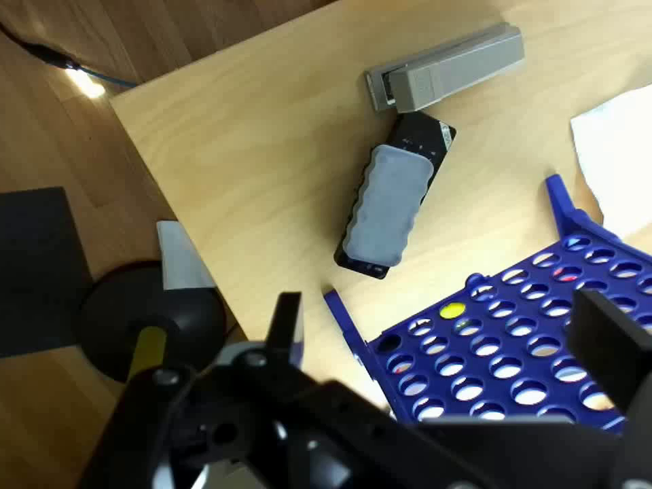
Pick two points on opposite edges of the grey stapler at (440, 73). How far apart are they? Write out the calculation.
Real span ≈ 13.6 cm
Edges: (370, 98), (523, 44)
Span in the image = √((523 - 370)² + (98 - 44)²) = 162 px
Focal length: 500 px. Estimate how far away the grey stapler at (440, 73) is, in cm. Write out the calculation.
Distance from the camera = focal length × real span / span in the image = 500 × 13.6 / 162 = 42.0 cm
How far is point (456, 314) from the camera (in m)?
0.471
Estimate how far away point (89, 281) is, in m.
1.190
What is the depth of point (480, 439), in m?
0.091
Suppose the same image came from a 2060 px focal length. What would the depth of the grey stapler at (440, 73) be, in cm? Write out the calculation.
Distance from the camera = focal length × real span / span in the image = 2060 × 13.6 / 162 = 172.9 cm
